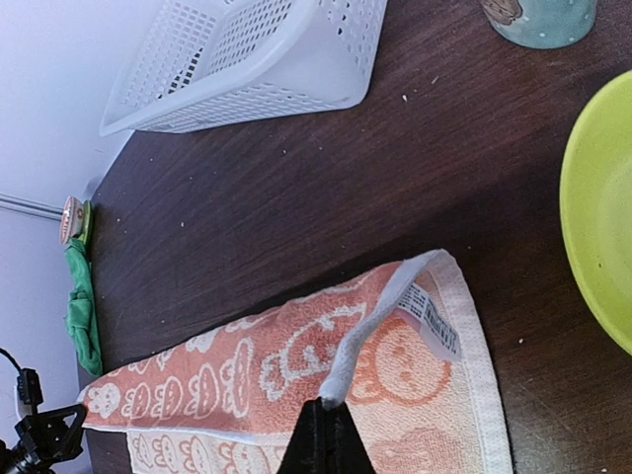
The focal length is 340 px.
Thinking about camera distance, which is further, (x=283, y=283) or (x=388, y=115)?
(x=283, y=283)

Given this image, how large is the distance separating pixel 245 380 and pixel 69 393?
2.386ft

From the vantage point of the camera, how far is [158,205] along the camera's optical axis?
1.319ft

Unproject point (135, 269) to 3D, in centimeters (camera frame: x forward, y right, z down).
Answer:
(41.8, -25.9, 4.8)

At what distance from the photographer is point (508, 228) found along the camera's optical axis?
151mm

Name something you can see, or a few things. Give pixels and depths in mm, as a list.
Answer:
- yellow-green bowl (597, 212): 110 mm
- white hem (347, 353): 103 mm

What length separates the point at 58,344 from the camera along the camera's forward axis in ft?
2.05

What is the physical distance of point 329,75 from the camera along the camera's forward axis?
0.18 m

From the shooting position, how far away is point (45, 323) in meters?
0.62

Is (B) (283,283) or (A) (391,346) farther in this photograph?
(B) (283,283)

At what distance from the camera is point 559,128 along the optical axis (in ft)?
0.46

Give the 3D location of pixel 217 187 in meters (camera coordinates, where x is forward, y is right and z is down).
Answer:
(0.316, -0.101, -0.047)

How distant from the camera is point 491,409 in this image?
5.21 inches

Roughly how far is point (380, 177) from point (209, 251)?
0.18m

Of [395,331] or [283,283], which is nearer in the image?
[395,331]

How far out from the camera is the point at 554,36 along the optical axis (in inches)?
5.17

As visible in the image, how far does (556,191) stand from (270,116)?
216 millimetres

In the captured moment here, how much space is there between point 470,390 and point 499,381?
1.6 cm
